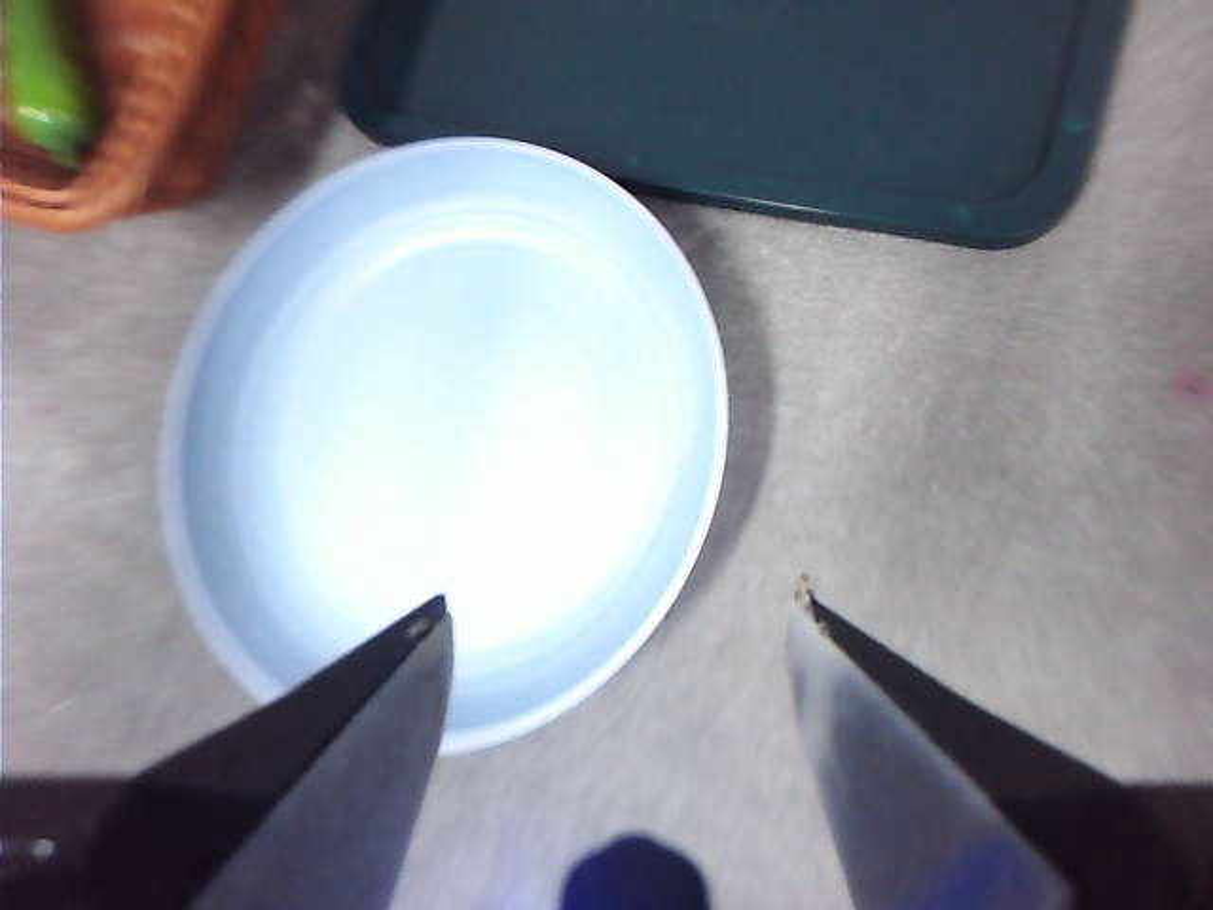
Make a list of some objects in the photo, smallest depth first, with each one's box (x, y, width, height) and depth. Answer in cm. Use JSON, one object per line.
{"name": "dark green tray", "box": [343, 0, 785, 246], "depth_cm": 26.7}
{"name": "orange basket", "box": [0, 0, 284, 231], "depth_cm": 28.3}
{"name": "white plate", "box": [161, 138, 567, 613], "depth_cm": 30.1}
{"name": "green chili pepper", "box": [4, 0, 96, 169], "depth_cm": 33.5}

